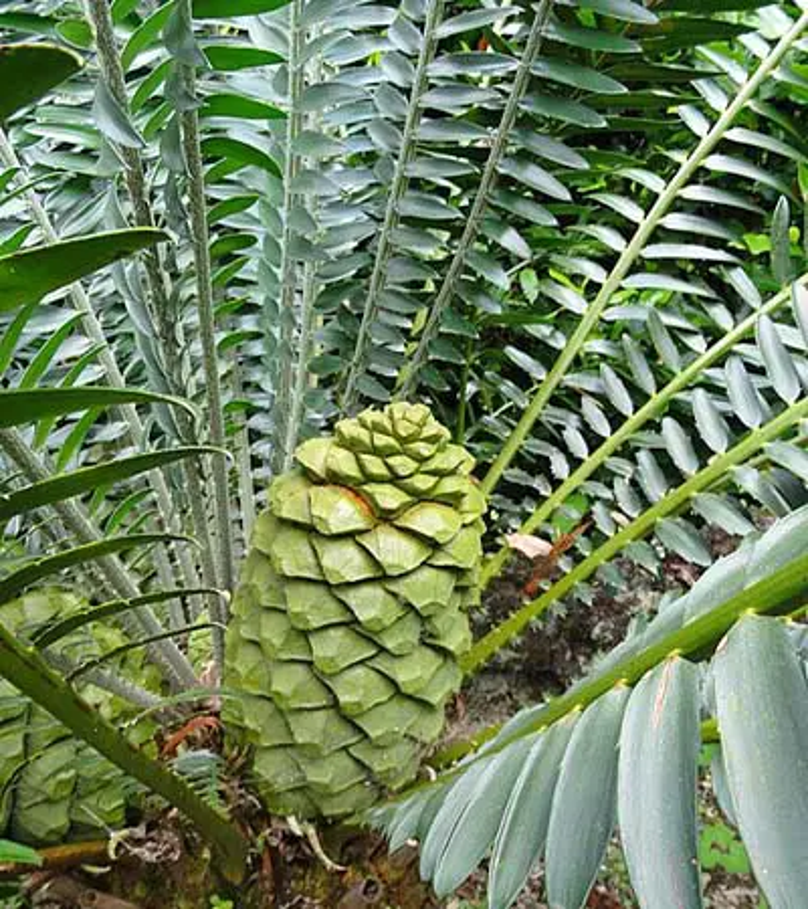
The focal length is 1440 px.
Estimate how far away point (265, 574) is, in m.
1.293
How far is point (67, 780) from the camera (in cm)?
128.4
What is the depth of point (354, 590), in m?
1.268
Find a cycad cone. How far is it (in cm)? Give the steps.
Position in the image: (354, 611)
Opposite edges: (301, 817), (407, 405)
Span in pixels = √((407 - 301)² + (817 - 405)²) = 425 px
Real span ≈ 38.0 cm
Distance from the camera = focal length × real span / span in pixels = 1440 × 38.0 / 425 = 128.8 cm
